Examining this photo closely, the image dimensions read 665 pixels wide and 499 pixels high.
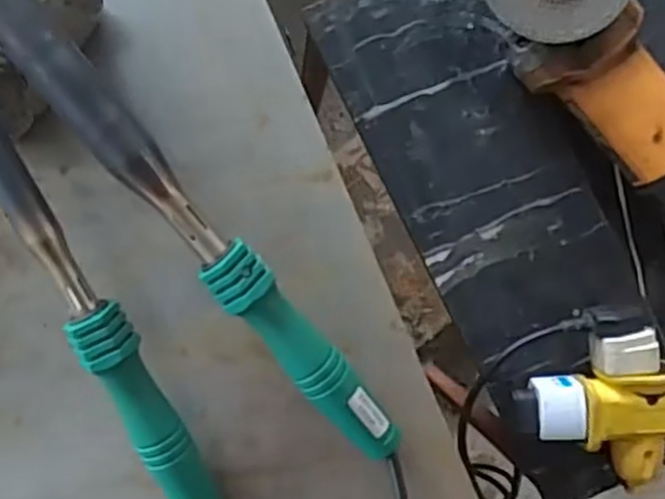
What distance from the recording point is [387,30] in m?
0.548

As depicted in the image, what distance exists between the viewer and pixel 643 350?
0.516m

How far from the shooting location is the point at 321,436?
373 mm

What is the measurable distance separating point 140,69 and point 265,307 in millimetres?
143

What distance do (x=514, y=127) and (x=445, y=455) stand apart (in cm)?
27.0

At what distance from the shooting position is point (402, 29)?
55.1 cm

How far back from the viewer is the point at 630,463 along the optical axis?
1.744ft

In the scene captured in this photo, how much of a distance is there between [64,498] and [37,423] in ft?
0.140

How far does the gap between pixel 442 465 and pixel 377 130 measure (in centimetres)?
25.9

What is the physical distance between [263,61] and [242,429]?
0.185 m

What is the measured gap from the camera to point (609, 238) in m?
0.559

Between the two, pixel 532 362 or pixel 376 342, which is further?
pixel 532 362

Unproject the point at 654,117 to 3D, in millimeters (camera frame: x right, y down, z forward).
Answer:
(199, -82, 495)

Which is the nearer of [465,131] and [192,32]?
[192,32]

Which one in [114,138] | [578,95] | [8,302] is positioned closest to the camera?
[114,138]

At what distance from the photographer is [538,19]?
46.3 cm

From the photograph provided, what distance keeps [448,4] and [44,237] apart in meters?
0.363

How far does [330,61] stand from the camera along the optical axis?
21.55 inches

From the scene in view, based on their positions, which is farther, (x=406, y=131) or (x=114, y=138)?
(x=406, y=131)

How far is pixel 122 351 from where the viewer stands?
0.321m

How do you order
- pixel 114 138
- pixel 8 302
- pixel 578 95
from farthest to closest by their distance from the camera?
pixel 578 95 → pixel 8 302 → pixel 114 138

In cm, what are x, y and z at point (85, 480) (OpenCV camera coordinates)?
(-13.0, 12.2, 37.5)

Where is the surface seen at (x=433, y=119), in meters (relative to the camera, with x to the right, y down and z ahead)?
(0.071, -0.094, 0.551)
